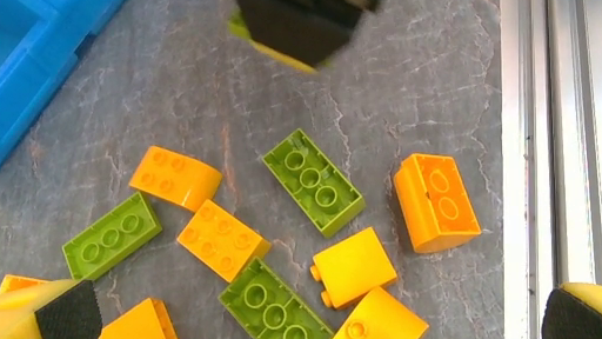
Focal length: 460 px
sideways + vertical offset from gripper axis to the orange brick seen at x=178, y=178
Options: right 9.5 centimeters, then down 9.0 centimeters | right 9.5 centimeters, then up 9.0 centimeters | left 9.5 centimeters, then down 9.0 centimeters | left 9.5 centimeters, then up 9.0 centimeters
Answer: left 9.5 centimeters, then down 9.0 centimeters
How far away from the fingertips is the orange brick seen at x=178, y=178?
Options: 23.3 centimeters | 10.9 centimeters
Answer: 23.3 centimeters
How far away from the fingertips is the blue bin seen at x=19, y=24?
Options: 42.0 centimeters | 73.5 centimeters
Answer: 42.0 centimeters
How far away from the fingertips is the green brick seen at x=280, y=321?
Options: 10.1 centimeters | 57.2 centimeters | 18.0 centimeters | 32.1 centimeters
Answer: 18.0 centimeters
